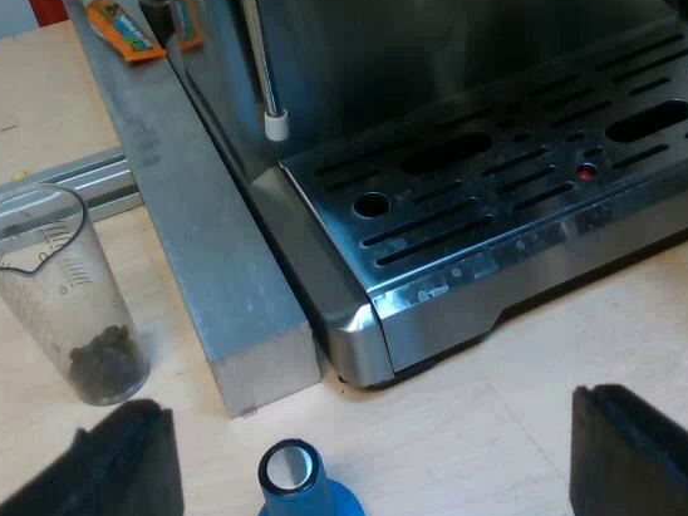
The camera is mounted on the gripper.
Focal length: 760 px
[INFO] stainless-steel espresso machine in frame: yes
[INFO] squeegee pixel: not visible
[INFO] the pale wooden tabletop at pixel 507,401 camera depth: 0.377 m
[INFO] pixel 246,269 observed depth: 0.389 m
